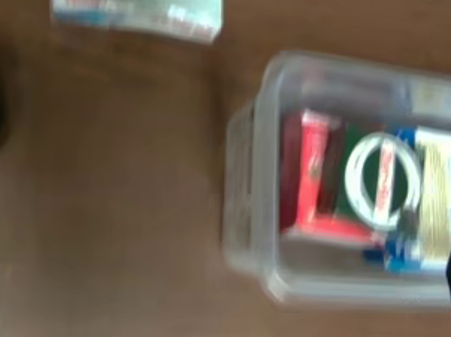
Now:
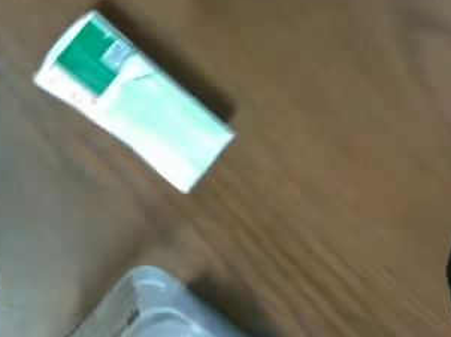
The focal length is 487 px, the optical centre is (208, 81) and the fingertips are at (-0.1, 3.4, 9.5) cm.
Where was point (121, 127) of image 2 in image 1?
[140, 9]
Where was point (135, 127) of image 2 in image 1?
[150, 0]
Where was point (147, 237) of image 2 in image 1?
[219, 93]
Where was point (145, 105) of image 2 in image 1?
out of view
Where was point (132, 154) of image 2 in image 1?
[161, 38]
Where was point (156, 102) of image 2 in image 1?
out of view
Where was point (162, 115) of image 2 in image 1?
out of view
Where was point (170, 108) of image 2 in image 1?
out of view
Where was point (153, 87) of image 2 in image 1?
out of view
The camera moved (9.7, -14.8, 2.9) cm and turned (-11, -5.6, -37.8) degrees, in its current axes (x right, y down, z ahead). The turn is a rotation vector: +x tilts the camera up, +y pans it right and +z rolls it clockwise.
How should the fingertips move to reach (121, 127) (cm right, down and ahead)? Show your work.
Match in image 1: (140, 9)
Lens distortion: small
Without the rotation = (140, 9) rotated by (11, 5.6, 37.8) degrees = (274, -96)
Parallax in y = -96 − 127 = -223 px
Pixels from centre = -96 − 81 = -177 px
Depth = (focal length × move down − pixels from centre × move ahead) ÷ parallax = (487 × (-14.8) − (-177) × 2.9) ÷ (-223) = (-7207.6 − (-513.3)) ÷ (-223) = -6694.3 ÷ (-223) = 30.0 cm
Right of the camera = (x − centre x) × depth ÷ focal length = (121 − 208) × 30.0 ÷ 487 = -5.4 cm
Down from the camera = (y − centre y) × depth ÷ focal length = (127 − 81) × 30.0 ÷ 487 = 2.8 cm
Offset = (right, down, depth) − fingertips = (-5.4, 2.8, 30.0) − (-0.1, 3.4, 9.5) = (-5.3, -0.6, 20.5) cm
Between the fingers? no
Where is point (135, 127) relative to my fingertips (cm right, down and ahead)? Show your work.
Match in image 1: (150, 0)
Lens distortion: small
Without the rotation = (150, 0) rotated by (11, 5.6, 37.8) degrees = (289, -98)
Parallax in y = -98 − 127 = -225 px
Pixels from centre = -98 − 81 = -179 px
Depth = (focal length × move down − pixels from centre × move ahead) ÷ parallax = (487 × (-14.8) − (-179) × 2.9) ÷ (-225) = (-7207.6 − (-519.1)) ÷ (-225) = -6688.5 ÷ (-225) = 29.7 cm
Right of the camera = (x − centre x) × depth ÷ focal length = (135 − 208) × 29.7 ÷ 487 = -4.5 cm
Down from the camera = (y − centre y) × depth ÷ focal length = (127 − 81) × 29.7 ÷ 487 = 2.8 cm
Offset = (right, down, depth) − fingertips = (-4.5, 2.8, 29.7) − (-0.1, 3.4, 9.5) = (-4.4, -0.6, 20.2) cm
Between the fingers? no
